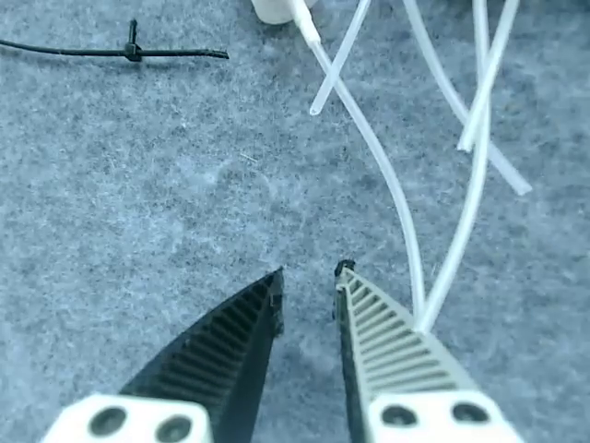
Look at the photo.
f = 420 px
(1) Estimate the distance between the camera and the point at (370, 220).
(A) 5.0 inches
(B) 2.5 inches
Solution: A
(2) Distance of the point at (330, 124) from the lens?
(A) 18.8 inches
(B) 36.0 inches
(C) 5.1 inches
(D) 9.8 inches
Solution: C
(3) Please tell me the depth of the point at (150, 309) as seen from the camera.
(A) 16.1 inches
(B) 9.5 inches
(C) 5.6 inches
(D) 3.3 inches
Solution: C
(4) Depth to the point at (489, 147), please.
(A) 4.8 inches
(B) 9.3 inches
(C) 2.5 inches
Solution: A
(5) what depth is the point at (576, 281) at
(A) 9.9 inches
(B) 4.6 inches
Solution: B
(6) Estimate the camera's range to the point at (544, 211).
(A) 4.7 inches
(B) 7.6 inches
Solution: A
